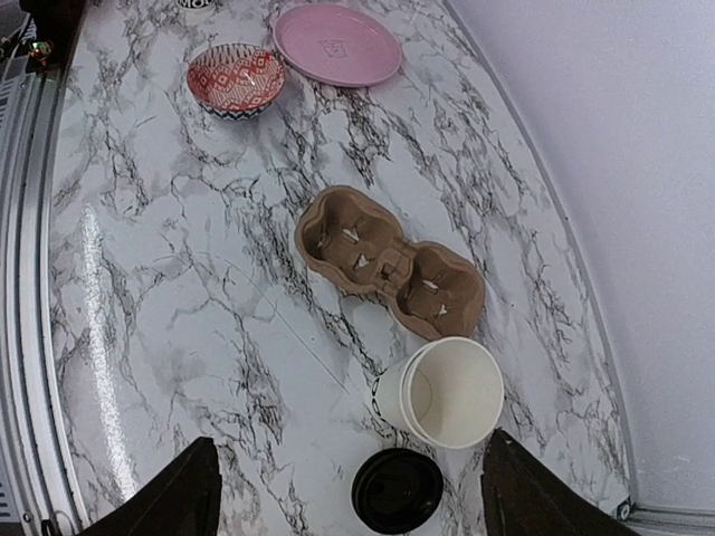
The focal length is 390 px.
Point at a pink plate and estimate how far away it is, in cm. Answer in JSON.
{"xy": [333, 44], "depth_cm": 53.3}
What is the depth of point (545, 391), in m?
0.444
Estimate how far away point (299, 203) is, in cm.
43.2
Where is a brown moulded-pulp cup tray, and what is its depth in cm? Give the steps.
Pixel: (351, 240)
Opposite edges: (305, 211), (477, 321)
Size in the image = √((477 - 305)² + (321 - 211)²) = 204 px
Real size ≈ 21.4 cm
Depth = focal length × real size / size in the image = 390 × 21.4 / 204 = 40.9 cm
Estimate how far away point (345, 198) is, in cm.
40.5
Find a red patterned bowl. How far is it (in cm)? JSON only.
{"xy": [235, 78], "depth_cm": 44.7}
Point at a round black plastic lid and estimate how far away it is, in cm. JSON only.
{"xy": [398, 486], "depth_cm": 33.6}
